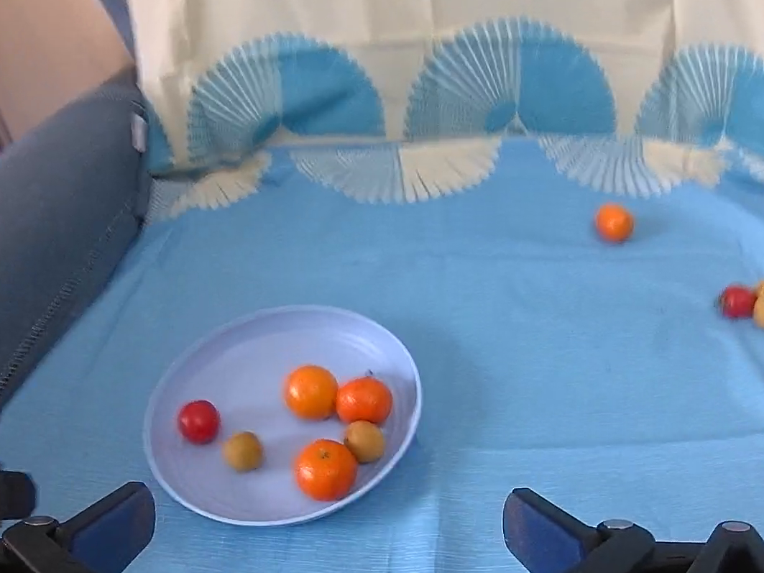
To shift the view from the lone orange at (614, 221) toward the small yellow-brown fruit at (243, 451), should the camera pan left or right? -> left
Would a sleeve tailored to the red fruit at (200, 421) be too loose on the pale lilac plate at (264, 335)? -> no
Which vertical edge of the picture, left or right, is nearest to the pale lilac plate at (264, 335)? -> left
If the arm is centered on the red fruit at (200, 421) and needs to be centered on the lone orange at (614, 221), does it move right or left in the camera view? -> right
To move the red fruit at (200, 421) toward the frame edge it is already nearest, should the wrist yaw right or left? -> right
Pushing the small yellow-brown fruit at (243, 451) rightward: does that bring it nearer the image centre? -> yes
